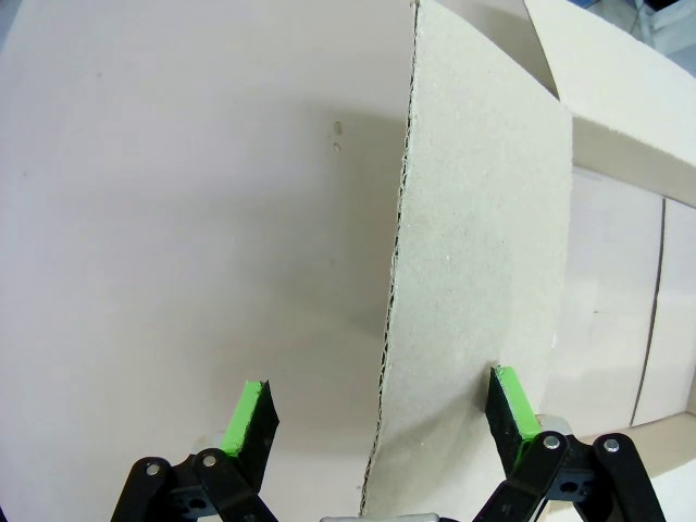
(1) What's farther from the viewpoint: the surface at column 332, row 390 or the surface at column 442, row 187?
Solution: surface at column 332, row 390
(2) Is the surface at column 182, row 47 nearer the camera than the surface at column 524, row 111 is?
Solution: No.
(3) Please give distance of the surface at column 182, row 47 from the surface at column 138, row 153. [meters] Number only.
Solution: 0.086
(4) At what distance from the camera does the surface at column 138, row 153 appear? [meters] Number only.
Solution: 0.243
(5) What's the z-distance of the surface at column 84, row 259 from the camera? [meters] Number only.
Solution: 0.241
